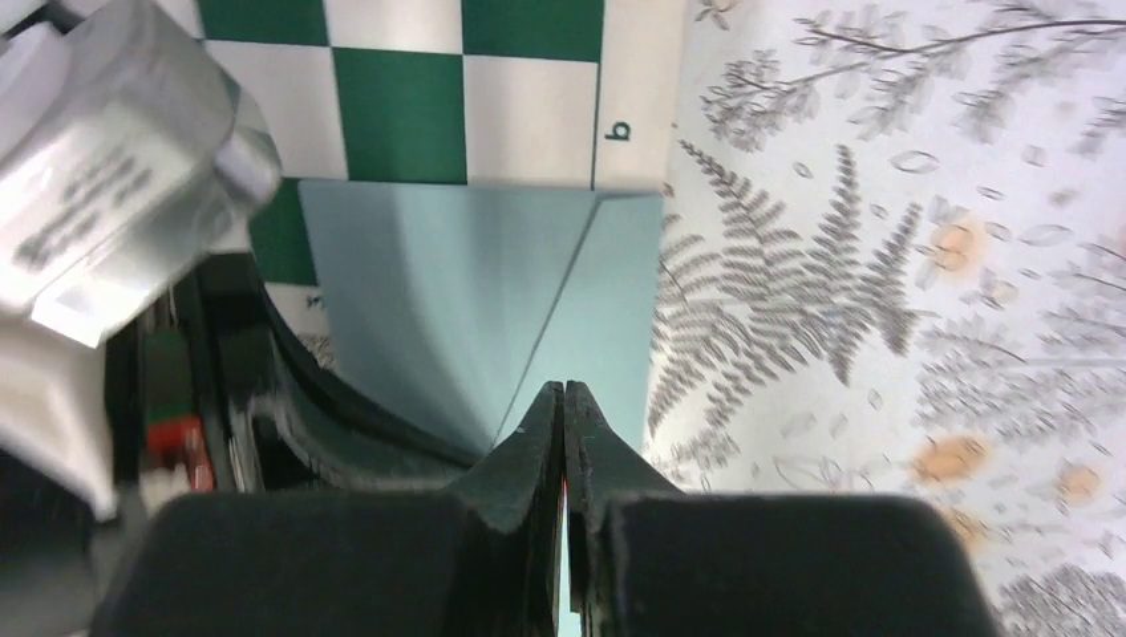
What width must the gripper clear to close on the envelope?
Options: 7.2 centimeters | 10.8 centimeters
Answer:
10.8 centimeters
